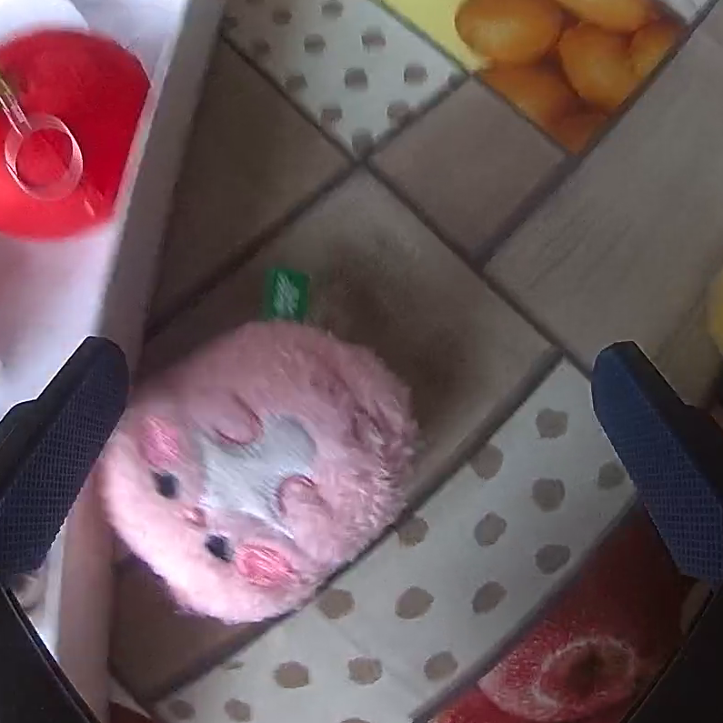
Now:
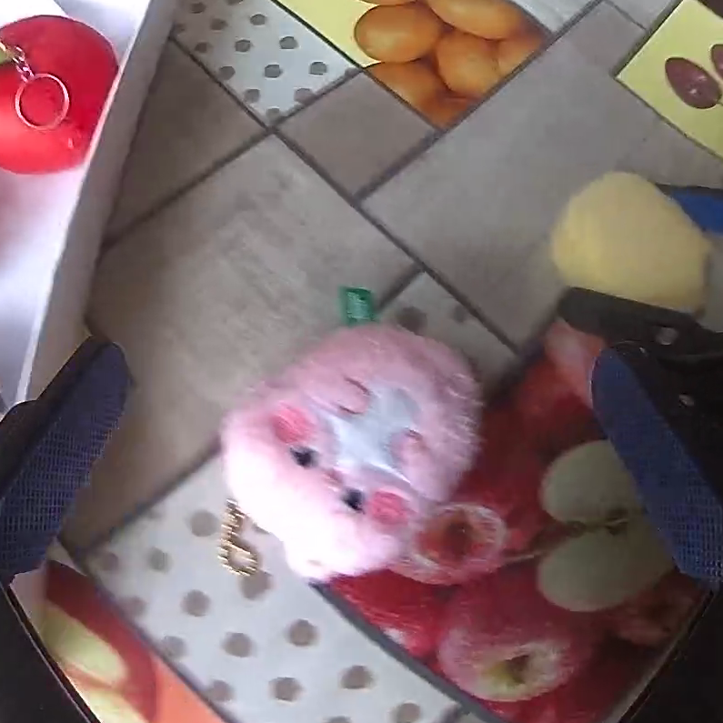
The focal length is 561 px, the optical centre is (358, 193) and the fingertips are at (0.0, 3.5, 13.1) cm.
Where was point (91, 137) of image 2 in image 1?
[119, 188]
